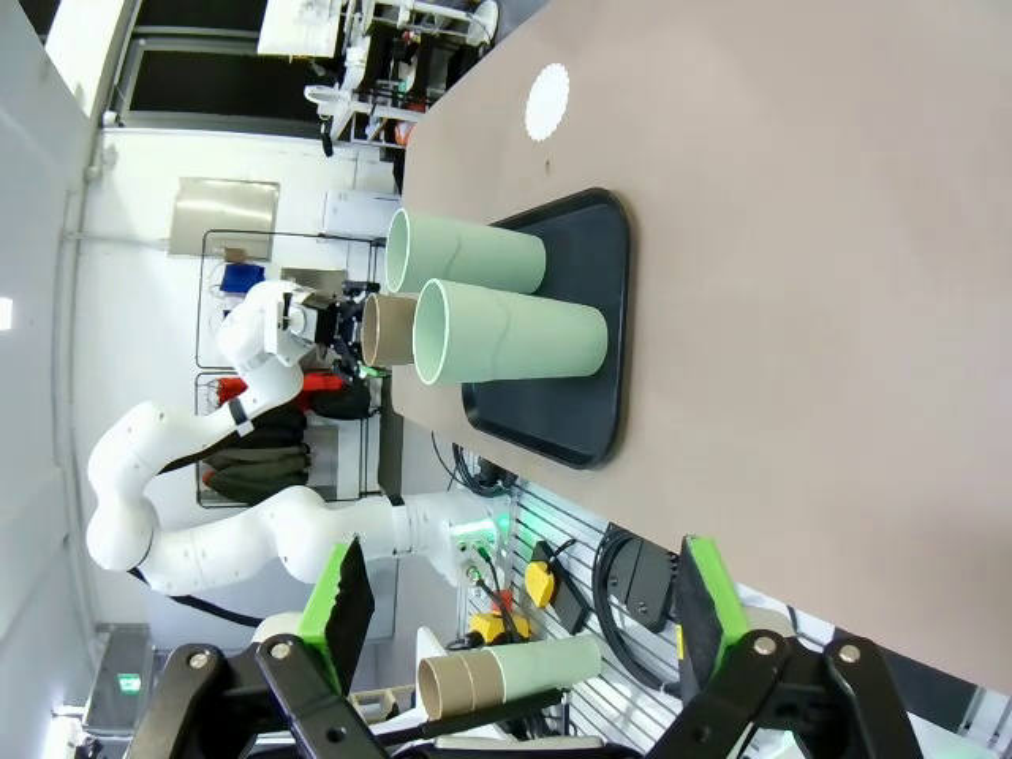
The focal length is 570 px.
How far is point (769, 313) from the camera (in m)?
0.352
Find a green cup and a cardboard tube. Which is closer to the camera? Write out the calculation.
Green cup: at (476, 332), depth ≈ 44.1 cm
Cardboard tube: at (388, 317), depth ≈ 62.1 cm
Compare the depths: 44.1 < 62.1
Answer: green cup
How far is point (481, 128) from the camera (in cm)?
77.2
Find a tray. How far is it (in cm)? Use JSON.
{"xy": [563, 419], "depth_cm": 57.5}
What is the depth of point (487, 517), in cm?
100.2
